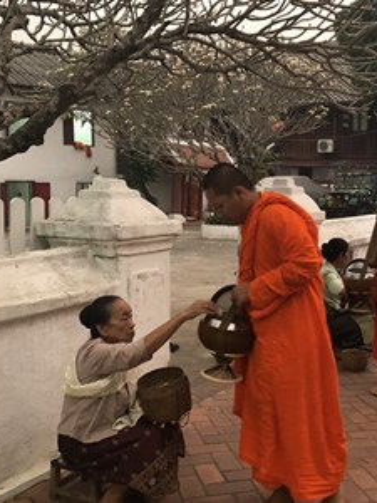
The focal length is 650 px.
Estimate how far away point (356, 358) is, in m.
5.227
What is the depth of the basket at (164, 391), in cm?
278.7
